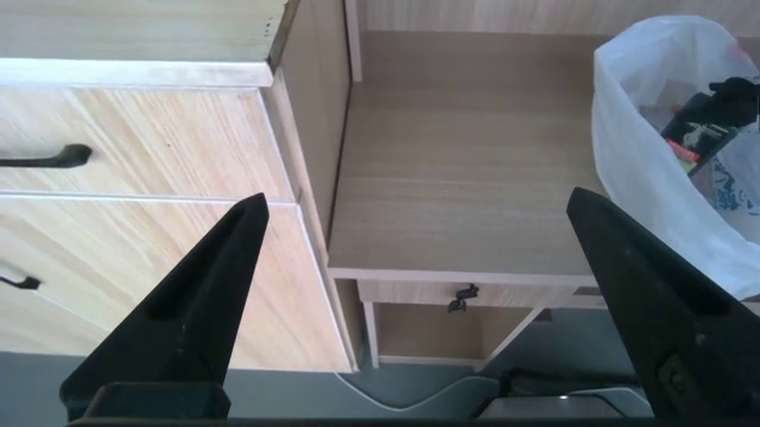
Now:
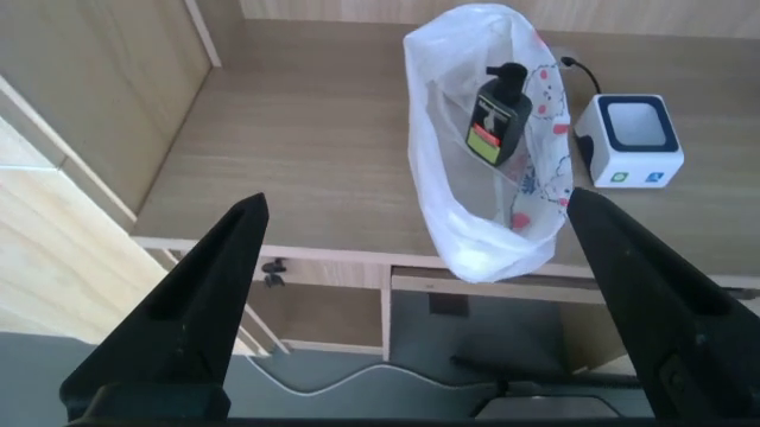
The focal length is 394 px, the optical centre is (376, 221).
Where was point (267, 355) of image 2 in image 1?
[357, 370]
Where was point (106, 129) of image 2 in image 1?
[317, 158]
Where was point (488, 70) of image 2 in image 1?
[711, 86]
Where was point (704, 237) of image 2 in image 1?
out of view
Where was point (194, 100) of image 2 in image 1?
[345, 118]
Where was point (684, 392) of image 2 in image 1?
on the gripper
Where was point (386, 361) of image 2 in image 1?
[477, 372]
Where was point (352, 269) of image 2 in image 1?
[536, 292]
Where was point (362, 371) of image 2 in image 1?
[454, 384]
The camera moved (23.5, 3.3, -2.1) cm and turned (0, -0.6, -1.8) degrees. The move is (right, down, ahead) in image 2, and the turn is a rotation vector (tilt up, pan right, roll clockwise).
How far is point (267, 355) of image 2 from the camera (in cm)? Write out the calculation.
Same point in image 1: (357, 370)
Lens distortion: small
Without the rotation = (357, 370) rotated by (0, 0.6, 1.8) degrees = (356, 369)
Parallax in x = 356 − 267 = 89 px
Pixels from centre = 356 − 376 = -20 px
Depth = (focal length × move right − pixels from centre × move ahead) ÷ parallax = (394 × 23.5 − (-20) × (-2.1)) ÷ 89 = (9259 − 42) ÷ 89 = 9217 ÷ 89 = 103.6 cm
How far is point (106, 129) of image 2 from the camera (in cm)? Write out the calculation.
Same point in image 1: (317, 158)
Lens distortion: small
Without the rotation = (317, 158) rotated by (0, 0.6, 1.8) degrees = (323, 156)
Parallax in x = 323 − 106 = 217 px
Pixels from centre = 323 − 376 = -53 px
Depth = (focal length × move right − pixels from centre × move ahead) ÷ parallax = (394 × 23.5 − (-53) × (-2.1)) ÷ 217 = (9259 − 111.3) ÷ 217 = 9147.7 ÷ 217 = 42.2 cm
